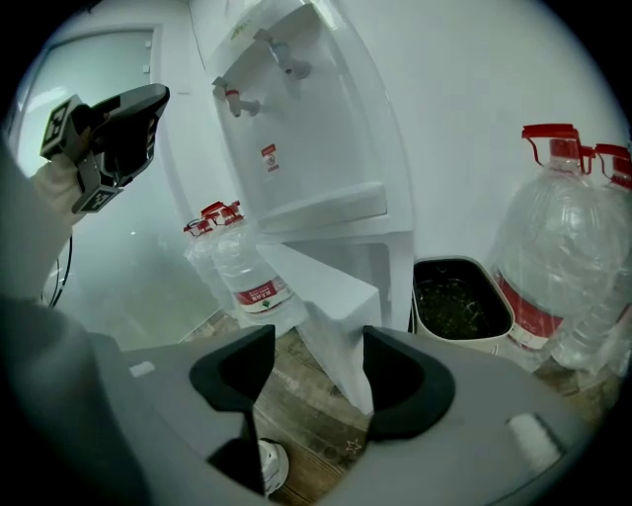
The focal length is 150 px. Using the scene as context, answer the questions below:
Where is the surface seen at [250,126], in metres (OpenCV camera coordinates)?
(-0.121, -0.231, 0.215)

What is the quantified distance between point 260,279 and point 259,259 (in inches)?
2.58

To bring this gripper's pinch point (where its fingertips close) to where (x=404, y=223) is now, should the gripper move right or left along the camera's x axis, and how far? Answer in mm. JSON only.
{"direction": "right", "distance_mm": 112}

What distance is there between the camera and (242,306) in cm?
50.1

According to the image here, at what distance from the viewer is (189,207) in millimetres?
653

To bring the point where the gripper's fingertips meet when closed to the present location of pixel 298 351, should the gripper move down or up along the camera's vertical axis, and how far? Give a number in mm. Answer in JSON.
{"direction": "down", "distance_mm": 308}

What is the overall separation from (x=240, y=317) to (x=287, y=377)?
12.49 inches

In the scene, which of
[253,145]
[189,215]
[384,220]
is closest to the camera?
[384,220]

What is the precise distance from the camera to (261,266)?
17.52 inches

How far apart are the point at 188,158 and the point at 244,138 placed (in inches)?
30.15

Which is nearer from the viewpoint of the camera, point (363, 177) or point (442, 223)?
point (363, 177)

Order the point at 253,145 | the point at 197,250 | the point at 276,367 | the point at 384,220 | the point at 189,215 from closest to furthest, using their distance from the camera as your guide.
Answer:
the point at 384,220 → the point at 253,145 → the point at 276,367 → the point at 197,250 → the point at 189,215

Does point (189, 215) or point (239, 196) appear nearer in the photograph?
point (239, 196)

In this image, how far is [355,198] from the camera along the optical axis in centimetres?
16.5

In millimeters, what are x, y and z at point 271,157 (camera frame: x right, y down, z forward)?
(-79, -165, 233)

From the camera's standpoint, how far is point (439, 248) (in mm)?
362

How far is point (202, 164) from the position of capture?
0.673 metres

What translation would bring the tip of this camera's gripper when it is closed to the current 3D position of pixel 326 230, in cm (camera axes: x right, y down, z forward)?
(2.2, -8.1, 9.9)

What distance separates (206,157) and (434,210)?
1.115 m

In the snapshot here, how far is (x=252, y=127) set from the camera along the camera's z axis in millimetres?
216

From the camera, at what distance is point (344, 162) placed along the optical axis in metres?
0.184

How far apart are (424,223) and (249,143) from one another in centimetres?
46.7

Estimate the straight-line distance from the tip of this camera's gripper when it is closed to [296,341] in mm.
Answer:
502

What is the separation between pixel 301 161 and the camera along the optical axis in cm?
21.2

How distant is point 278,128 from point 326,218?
0.174 metres

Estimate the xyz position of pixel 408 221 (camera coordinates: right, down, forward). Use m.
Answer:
(0.109, -0.034, 0.156)

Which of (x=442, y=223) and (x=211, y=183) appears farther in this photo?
(x=211, y=183)
